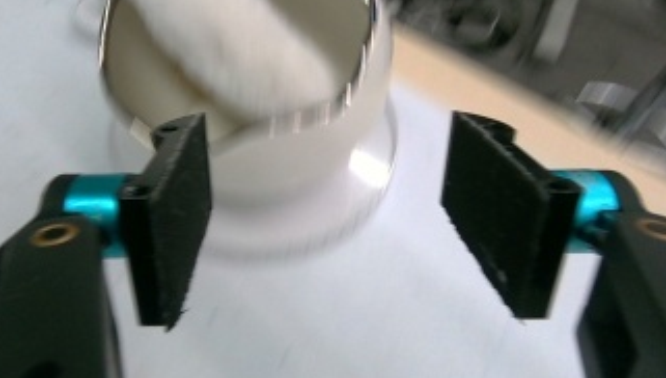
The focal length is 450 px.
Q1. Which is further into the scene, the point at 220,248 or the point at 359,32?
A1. the point at 220,248

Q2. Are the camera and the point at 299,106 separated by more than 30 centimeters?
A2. no

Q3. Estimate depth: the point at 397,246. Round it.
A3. 24 centimeters

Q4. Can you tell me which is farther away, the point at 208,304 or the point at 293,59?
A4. the point at 208,304

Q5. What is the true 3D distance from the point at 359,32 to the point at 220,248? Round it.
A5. 12 centimeters

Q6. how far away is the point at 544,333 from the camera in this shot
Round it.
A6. 23 centimeters

